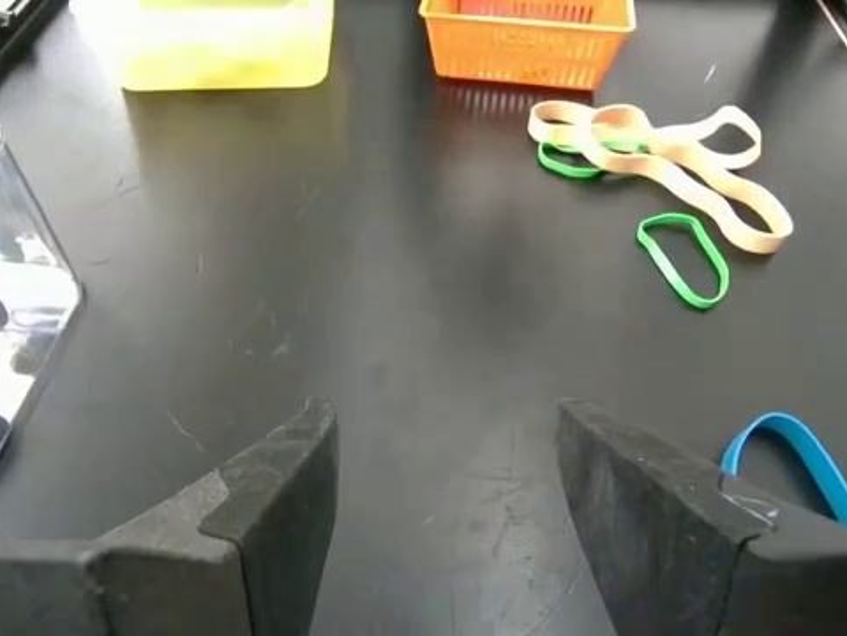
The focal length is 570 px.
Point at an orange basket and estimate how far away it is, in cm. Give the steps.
Position in the image: (544, 43)
Opposite edges: (431, 45), (620, 45)
Size in pixels = 620 - 431 = 189 px
Actual size: about 13.7 cm
Distance = focal length * actual size / size in pixels = 570 * 13.7 / 189 = 41.3 cm
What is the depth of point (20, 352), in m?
0.317
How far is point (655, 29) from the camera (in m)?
0.498
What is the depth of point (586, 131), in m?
0.390
